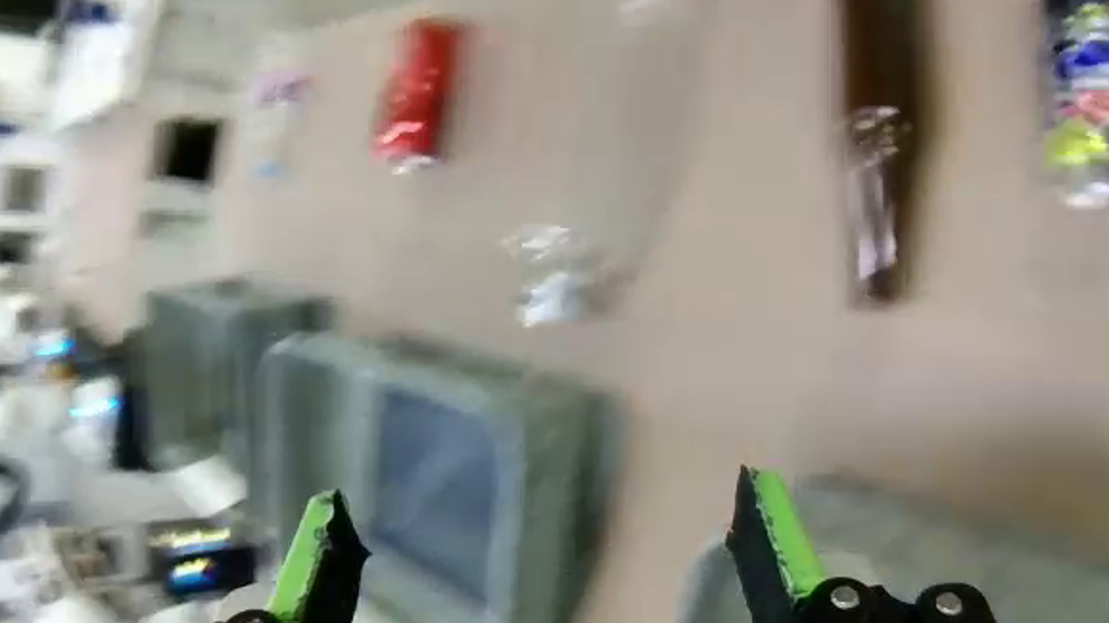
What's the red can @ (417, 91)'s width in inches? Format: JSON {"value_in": 2.4}
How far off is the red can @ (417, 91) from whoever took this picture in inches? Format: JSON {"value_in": 21.9}
